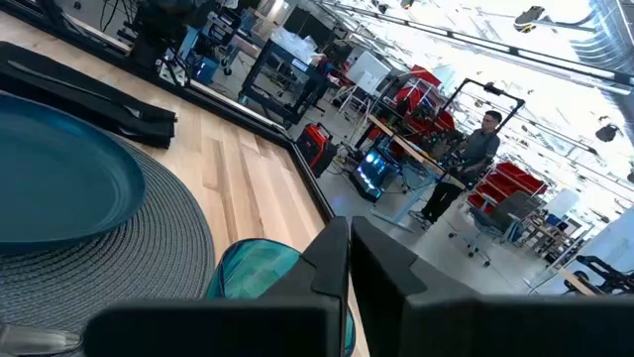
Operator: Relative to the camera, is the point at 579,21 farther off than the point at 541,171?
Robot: no
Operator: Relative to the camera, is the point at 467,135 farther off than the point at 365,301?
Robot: yes
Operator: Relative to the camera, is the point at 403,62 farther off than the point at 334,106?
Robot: yes
